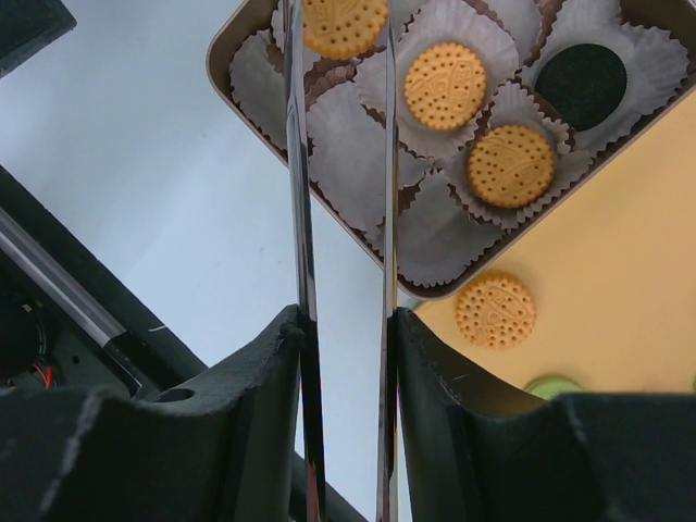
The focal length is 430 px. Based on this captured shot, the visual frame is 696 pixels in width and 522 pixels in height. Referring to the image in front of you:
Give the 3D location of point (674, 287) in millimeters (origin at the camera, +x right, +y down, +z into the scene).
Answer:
(196, 14, 255)

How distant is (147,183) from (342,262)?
14.9cm

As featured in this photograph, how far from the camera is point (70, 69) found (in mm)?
293

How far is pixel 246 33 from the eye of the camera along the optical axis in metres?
0.237

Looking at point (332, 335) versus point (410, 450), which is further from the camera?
point (332, 335)

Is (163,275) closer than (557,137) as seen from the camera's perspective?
No

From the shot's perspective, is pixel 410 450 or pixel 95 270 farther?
pixel 95 270

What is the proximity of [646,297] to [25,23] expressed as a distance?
0.332 meters

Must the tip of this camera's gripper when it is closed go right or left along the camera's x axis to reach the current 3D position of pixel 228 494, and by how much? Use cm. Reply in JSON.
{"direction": "left", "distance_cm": 1.8}

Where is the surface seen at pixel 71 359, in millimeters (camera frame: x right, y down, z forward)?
(-217, 74, 324)

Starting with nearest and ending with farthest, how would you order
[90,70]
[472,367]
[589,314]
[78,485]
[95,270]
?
1. [78,485]
2. [472,367]
3. [589,314]
4. [90,70]
5. [95,270]

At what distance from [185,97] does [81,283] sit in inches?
6.62

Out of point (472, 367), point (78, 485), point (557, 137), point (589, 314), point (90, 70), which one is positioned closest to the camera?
point (78, 485)

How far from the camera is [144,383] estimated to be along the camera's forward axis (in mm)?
322

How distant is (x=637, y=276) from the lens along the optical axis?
258 mm

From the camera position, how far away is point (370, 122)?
0.247 metres

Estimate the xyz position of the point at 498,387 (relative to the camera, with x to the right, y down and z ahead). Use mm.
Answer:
(26, 22, 77)

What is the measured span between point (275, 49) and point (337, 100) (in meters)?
0.046

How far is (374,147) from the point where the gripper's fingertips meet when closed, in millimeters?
129

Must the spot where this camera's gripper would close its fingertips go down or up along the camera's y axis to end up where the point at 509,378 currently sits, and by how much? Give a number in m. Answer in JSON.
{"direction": "down", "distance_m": 0.059}

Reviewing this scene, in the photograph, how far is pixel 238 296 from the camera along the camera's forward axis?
302mm

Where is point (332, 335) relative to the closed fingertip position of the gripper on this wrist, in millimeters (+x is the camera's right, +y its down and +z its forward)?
(-13, 33, 147)

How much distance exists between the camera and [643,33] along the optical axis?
0.217 metres

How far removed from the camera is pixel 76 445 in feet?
0.107

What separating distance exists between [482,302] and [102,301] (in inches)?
11.15

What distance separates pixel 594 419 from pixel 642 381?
0.292 meters

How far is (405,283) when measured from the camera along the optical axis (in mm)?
241
